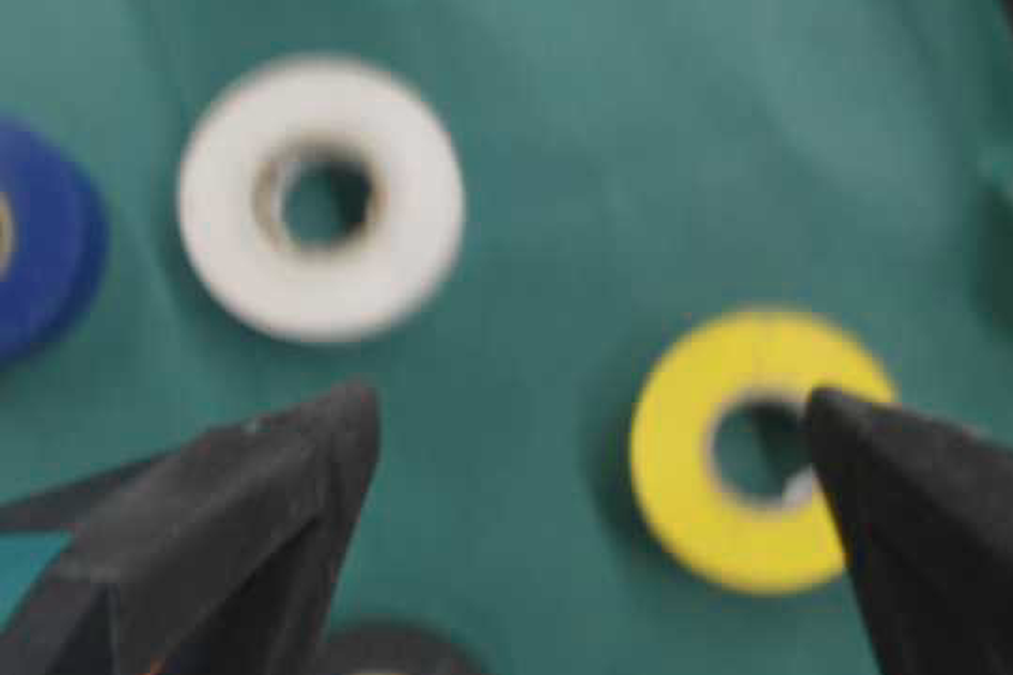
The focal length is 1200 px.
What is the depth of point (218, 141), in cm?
33.3
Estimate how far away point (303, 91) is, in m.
0.34
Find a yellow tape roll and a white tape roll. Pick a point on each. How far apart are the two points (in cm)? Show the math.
Yellow tape roll: at (745, 358), depth ≈ 33.0 cm
White tape roll: at (303, 113), depth ≈ 33.4 cm
Difference in the image plane ≈ 14.1 cm
Depth difference = 33.4 - 33.0 = 0.4 cm
Total distance = √(difference in the image plane² + depth difference²) = √(14.1² + 0.4²) = 14.1 cm
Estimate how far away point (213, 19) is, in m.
0.35
